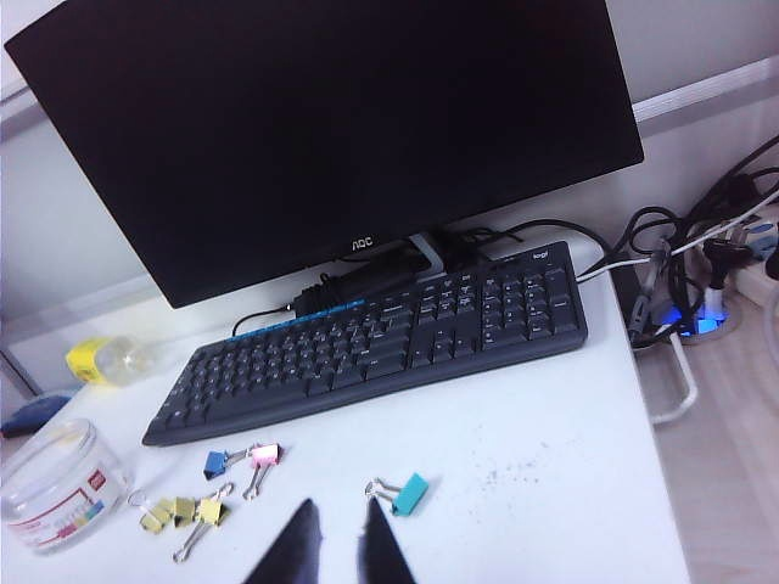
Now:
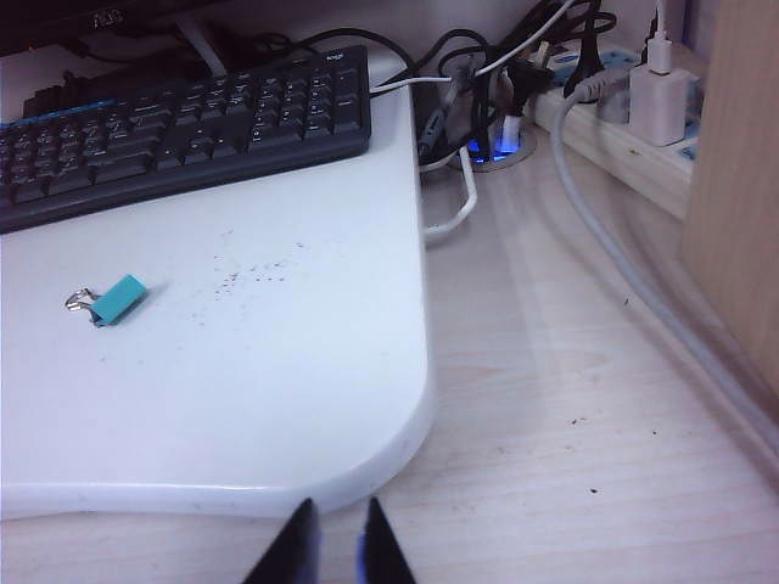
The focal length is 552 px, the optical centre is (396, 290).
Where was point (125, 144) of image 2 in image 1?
[383, 343]
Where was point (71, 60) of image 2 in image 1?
[326, 265]
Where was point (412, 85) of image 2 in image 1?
[611, 270]
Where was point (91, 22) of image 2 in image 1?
[351, 247]
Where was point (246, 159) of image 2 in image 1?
[482, 357]
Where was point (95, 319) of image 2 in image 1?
[393, 509]
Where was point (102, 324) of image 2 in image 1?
[399, 514]
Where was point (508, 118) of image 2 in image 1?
[709, 290]
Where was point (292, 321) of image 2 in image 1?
[556, 525]
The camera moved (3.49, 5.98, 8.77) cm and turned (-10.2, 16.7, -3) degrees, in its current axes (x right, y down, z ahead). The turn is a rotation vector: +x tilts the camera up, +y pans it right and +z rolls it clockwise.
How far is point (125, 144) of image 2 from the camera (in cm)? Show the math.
Same point in image 1: (383, 343)
Lens distortion: small
Corrected for the turn = (383, 343) rotated by (10.2, -16.7, 3) degrees = (216, 239)
Shift in y = 239 - 144 = 95 px
Pixels from centre = 239 - 290 = -51 px
Depth = (focal length * move down - pixels from centre * move ahead) / shift = (552 * 5.98 - (-51) * 8.77) / 95 = (3300.96 - (-447.27)) / 95 = 3748.23 / 95 = 39.5 cm
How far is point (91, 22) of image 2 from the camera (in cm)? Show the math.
Same point in image 1: (351, 247)
Lens distortion: small
Corrected for the turn = (351, 247) rotated by (10.2, -16.7, 3) degrees = (181, 131)
Shift in y = 131 - 22 = 109 px
Pixels from centre = 131 - 290 = -159 px
Depth = (focal length * move down - pixels from centre * move ahead) / shift = (552 * 5.98 - (-159) * 8.77) / 109 = (3300.96 - (-1394.43)) / 109 = 4695.39 / 109 = 43.1 cm
